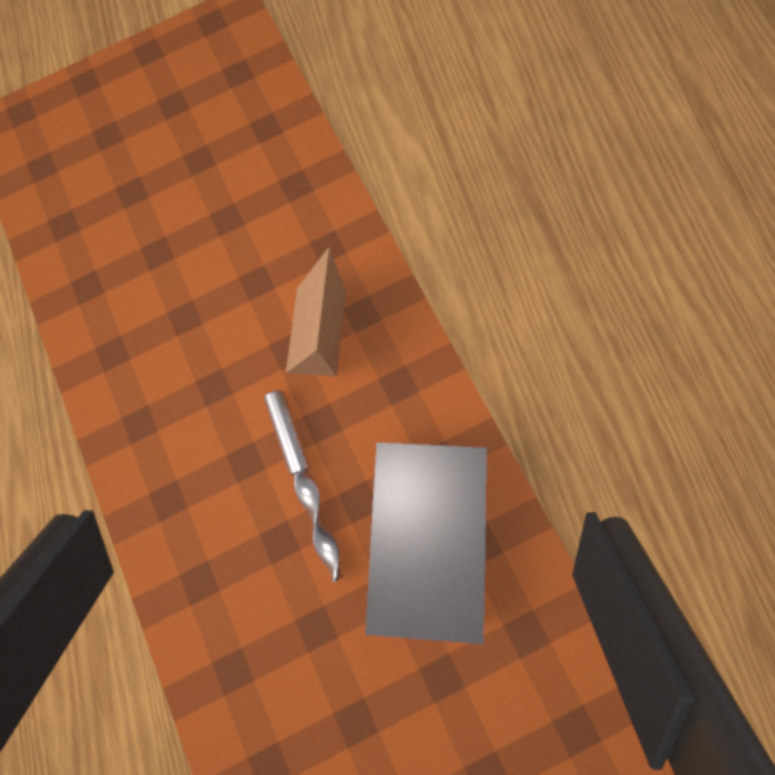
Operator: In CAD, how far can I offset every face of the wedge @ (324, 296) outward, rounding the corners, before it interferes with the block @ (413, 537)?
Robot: 4.6 centimeters
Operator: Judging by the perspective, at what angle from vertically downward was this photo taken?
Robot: 13°
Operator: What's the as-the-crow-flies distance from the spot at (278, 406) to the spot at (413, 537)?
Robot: 9.6 centimeters
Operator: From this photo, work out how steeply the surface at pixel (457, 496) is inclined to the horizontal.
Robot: 0°
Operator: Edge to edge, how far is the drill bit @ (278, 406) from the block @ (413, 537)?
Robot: 1.5 centimeters
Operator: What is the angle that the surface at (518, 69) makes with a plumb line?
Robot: 90°
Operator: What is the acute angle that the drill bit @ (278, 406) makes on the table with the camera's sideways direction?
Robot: 68°
